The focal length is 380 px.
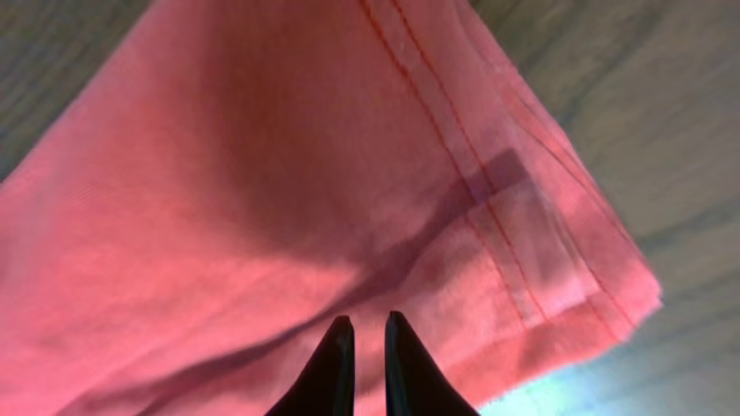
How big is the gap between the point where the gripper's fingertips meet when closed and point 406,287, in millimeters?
23

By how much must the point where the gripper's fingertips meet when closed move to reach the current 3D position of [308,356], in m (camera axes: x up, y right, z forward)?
(-0.014, -0.019, 0.028)

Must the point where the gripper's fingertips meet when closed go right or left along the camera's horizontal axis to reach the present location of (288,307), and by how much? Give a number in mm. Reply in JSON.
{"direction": "left", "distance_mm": 25}

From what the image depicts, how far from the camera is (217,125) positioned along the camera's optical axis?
0.104 m

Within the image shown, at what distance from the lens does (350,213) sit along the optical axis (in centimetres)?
11.2

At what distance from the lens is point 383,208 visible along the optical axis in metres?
0.111

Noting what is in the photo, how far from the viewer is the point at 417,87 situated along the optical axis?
0.100 metres

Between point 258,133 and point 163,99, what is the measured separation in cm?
2.6

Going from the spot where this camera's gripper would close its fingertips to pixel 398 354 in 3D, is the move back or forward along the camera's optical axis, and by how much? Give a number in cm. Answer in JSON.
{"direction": "back", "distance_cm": 2.1}

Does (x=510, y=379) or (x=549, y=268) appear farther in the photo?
(x=510, y=379)

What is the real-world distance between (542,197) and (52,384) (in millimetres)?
168

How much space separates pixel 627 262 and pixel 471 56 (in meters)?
0.072

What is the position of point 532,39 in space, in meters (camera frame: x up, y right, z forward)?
(0.045, 0.045, 0.100)

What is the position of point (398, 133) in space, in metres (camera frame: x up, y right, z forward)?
(0.020, 0.009, 0.104)

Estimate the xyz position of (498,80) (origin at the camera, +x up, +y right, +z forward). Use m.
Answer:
(0.034, 0.035, 0.100)

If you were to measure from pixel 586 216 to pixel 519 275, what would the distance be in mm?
26

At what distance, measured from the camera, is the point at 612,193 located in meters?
0.111

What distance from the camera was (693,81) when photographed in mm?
101

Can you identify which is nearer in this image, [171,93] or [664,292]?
[171,93]

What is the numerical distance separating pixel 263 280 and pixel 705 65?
0.139 metres

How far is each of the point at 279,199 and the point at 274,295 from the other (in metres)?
0.031

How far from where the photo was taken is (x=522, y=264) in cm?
10.1

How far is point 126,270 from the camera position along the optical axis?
112 millimetres

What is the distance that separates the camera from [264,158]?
0.108 metres
